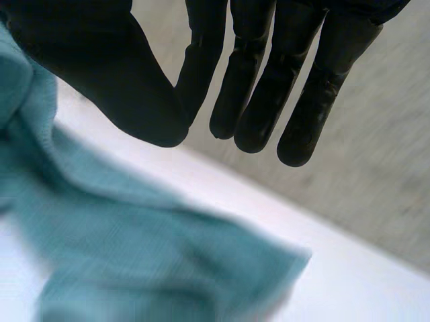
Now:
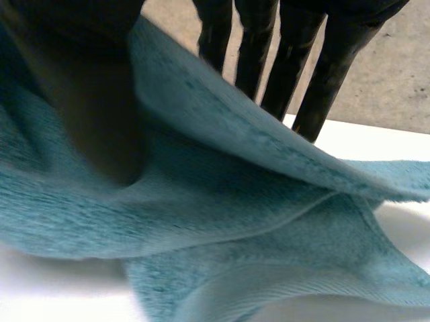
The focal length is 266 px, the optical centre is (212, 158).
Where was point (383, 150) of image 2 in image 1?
[264, 218]
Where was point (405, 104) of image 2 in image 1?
[296, 185]
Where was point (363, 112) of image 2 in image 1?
[268, 181]
